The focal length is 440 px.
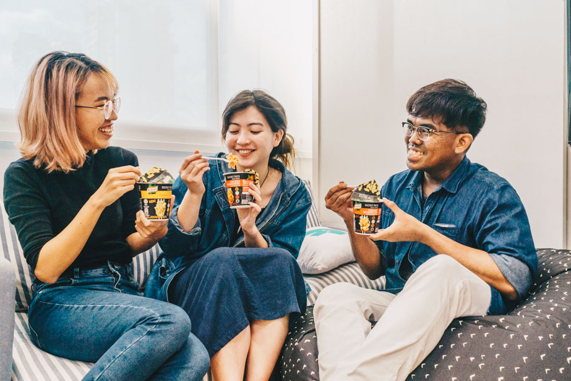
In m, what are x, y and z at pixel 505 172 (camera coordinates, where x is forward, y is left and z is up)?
(2.06, -1.03, 0.08)

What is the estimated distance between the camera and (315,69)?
285cm

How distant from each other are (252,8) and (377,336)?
2.17 metres

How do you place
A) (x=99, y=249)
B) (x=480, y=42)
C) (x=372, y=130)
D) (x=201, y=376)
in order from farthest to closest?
(x=372, y=130) → (x=480, y=42) → (x=99, y=249) → (x=201, y=376)

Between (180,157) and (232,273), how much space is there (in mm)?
1134

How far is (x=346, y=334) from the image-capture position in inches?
48.1

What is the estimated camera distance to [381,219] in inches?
66.5

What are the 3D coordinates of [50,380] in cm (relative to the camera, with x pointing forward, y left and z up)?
(108, 57, -46)

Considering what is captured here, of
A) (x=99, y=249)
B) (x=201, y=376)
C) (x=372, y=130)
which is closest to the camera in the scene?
(x=201, y=376)

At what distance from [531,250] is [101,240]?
1356 mm

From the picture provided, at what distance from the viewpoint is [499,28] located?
6.72 feet

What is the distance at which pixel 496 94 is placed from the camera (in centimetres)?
207

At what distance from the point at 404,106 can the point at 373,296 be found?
4.32 feet

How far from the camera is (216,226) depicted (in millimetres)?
1618

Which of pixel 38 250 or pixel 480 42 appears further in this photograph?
pixel 480 42

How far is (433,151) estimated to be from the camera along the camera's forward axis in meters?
1.52

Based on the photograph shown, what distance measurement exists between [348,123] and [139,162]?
1233 millimetres

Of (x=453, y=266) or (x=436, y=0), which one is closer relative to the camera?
(x=453, y=266)

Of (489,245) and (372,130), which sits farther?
(372,130)

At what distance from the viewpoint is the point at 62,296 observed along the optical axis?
49.2 inches

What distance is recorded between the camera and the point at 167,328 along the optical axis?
3.69 ft

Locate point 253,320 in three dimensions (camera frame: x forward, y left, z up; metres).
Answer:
(1.41, 0.10, -0.41)

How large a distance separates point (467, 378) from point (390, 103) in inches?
66.0
